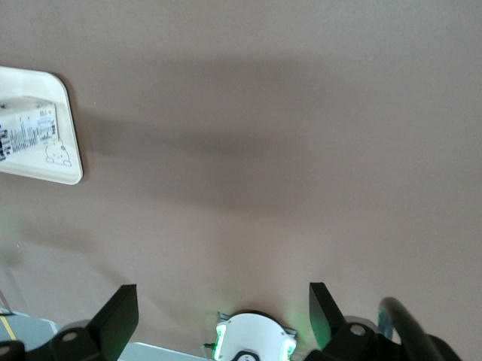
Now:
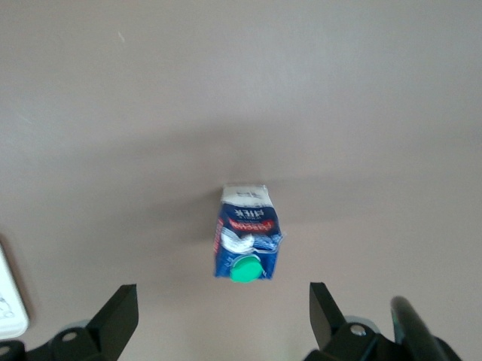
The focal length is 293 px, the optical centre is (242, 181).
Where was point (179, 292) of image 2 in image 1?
[224, 192]
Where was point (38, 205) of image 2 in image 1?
[107, 61]
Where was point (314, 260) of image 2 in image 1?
[377, 203]
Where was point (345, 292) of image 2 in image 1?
[396, 246]
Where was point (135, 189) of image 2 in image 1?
[208, 68]
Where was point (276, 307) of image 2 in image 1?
[317, 238]
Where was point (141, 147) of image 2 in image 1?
[227, 18]
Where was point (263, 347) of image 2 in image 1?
[289, 269]
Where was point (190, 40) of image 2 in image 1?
out of view
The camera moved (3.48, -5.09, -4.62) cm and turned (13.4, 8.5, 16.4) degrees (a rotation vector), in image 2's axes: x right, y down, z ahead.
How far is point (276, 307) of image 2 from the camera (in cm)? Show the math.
Same point in image 1: (317, 238)
Lens distortion: small
Without the rotation = (317, 238) rotated by (-13.4, -8.5, -16.4) degrees = (299, 291)
Parallax in x = 299 - 276 = 23 px
Pixels from centre = 299 - 242 = 57 px
Depth = (focal length * move right - pixels from centre * move ahead) / parallax = (293 * 3.48 - 57 * (-4.62)) / 23 = (1019.64 - (-263.34)) / 23 = 1282.98 / 23 = 55.8 cm
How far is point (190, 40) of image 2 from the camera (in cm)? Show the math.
Same point in image 1: out of view, so can't triangulate
Depth: about 43.7 cm
